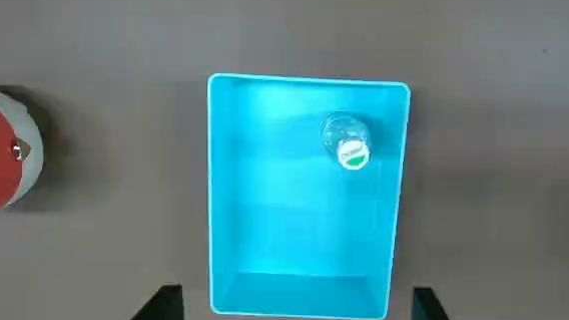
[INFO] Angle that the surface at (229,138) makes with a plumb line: 7°
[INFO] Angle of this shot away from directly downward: 13°
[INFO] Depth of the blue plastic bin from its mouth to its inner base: 9.9 centimetres
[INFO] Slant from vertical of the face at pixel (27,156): 3°
